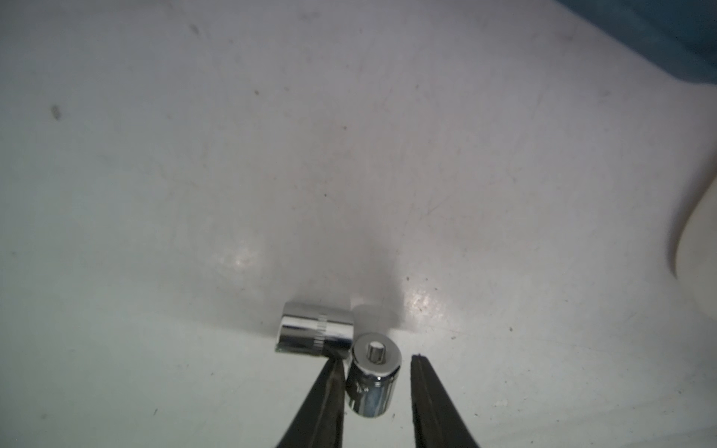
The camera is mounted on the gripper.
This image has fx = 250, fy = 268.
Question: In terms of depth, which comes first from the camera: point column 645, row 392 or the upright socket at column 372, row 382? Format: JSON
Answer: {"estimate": "upright socket at column 372, row 382"}

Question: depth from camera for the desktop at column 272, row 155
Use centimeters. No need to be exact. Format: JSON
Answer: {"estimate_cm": 7}

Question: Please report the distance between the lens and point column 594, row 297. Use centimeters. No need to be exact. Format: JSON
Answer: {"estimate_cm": 11}

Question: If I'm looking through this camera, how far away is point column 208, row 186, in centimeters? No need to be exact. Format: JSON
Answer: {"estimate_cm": 7}

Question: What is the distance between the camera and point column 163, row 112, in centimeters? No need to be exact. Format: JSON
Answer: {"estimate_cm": 6}

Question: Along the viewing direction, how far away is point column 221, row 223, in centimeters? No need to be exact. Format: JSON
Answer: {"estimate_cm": 8}

